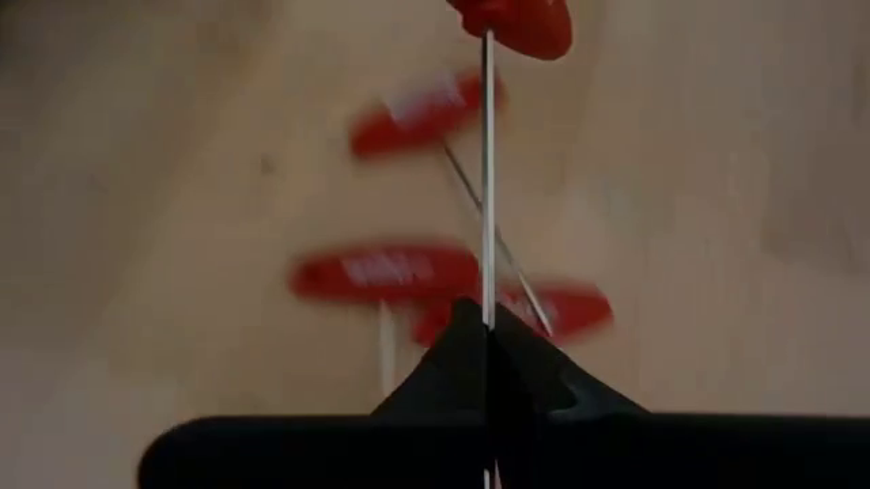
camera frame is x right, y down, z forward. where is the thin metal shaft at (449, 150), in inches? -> (0.2, -1.9, 8.6)
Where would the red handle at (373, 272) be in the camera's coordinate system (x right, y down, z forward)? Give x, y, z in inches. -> (-1.1, 0.4, 7.2)
